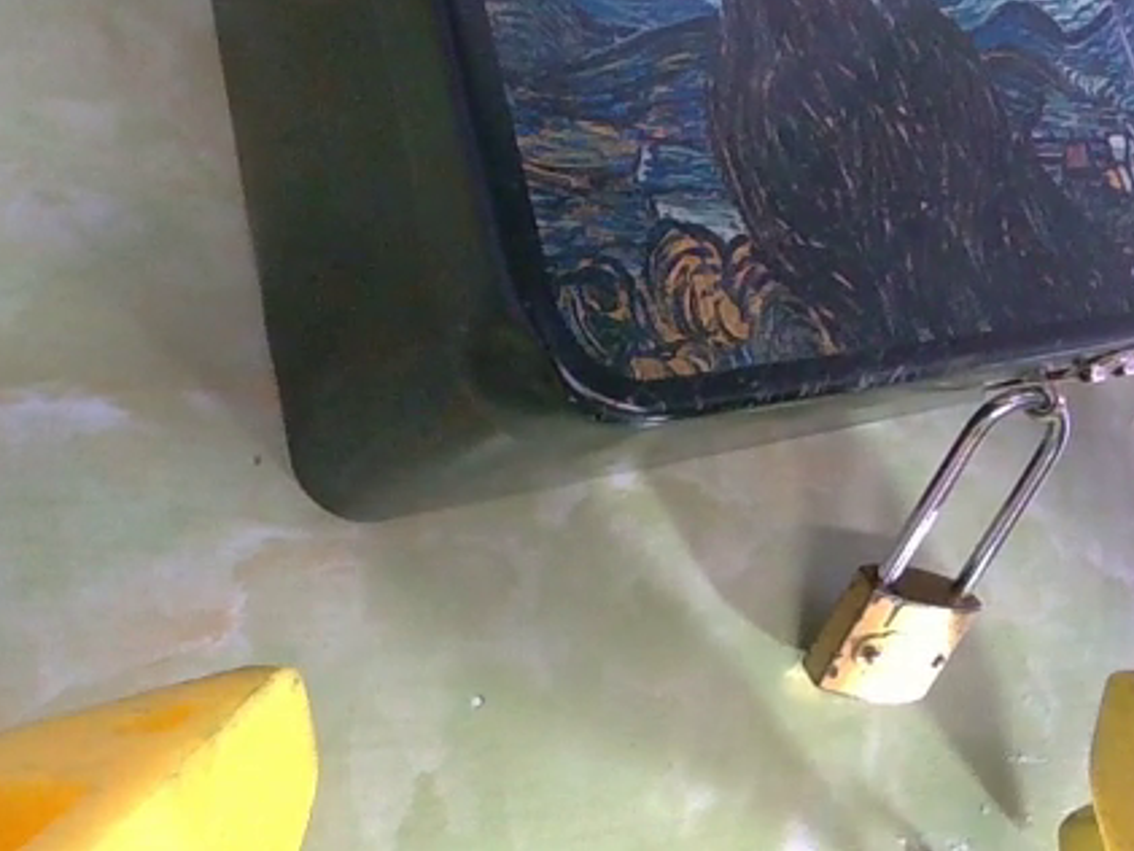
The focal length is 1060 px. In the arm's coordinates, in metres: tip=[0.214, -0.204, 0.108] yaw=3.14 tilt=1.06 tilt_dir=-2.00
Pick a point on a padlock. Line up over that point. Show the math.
Padlock: pixel (895, 626)
Spot straight below the gripper: (347, 706)
Offset right in the picture ≈ 0.099 m
Offset up in the picture ≈ 0.019 m
Picture right, in the arm's axes = (cos(yaw), sin(yaw)) = (cos(3.14), sin(3.14)) = (-1.000, 0.002)
Picture up, in the arm's axes = (-sin(yaw), cos(yaw)) = (-0.002, -1.000)
Move = offset right × picture right + offset up × picture up = 0.099 × (-1.000, 0.002) + 0.019 × (-0.002, -1.000) = (-0.099, -0.019) m
Goal = tip + move = (0.214, -0.204) + (-0.099, -0.019) = (0.115, -0.223) m
Distance to move = √((-0.099)² + (-0.019)²) = 0.101 m
Lined up to begin with (within 0.02 m)? 0.101 ≥ 0.02, so no
